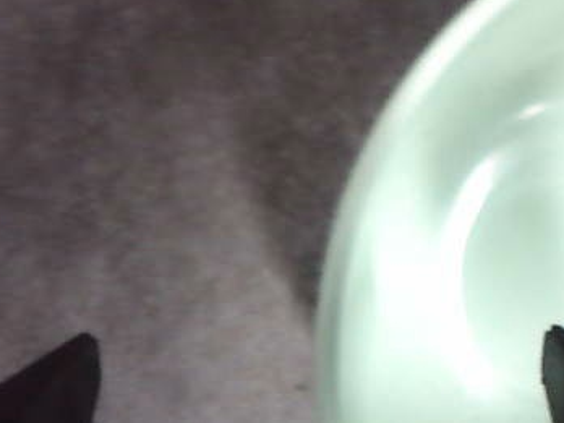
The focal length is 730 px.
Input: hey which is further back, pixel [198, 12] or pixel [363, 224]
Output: Probably pixel [198, 12].
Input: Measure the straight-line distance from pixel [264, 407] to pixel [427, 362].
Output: Somewhere around 3.7 centimeters.
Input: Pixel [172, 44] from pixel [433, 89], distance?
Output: It's about 6.8 centimeters.
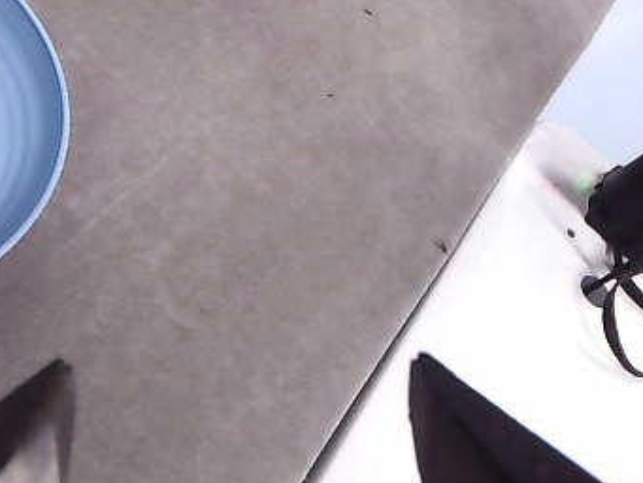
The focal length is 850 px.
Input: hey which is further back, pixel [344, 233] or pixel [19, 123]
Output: Probably pixel [344, 233].
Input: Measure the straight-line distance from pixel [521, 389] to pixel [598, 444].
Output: Somewhere around 5.2 centimeters.
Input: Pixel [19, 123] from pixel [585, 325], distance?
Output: It's about 33.8 centimeters.
